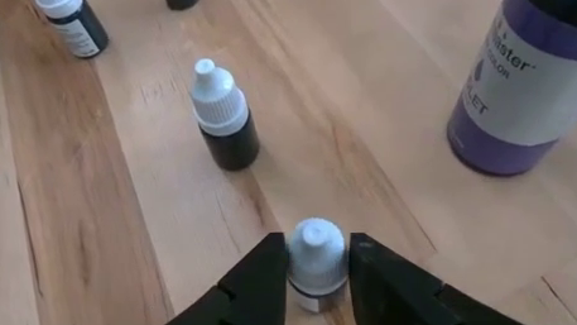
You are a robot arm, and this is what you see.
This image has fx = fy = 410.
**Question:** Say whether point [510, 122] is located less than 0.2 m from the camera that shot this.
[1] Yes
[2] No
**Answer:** [1] Yes

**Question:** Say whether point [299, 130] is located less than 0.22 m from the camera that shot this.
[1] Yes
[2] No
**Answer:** [1] Yes

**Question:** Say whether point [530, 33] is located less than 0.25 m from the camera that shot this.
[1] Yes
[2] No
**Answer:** [1] Yes

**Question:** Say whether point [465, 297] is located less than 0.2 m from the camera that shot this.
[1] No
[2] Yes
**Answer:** [2] Yes

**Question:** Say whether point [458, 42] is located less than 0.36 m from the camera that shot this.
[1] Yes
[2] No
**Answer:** [1] Yes

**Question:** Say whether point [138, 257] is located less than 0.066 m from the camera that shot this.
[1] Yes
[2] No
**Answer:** [2] No

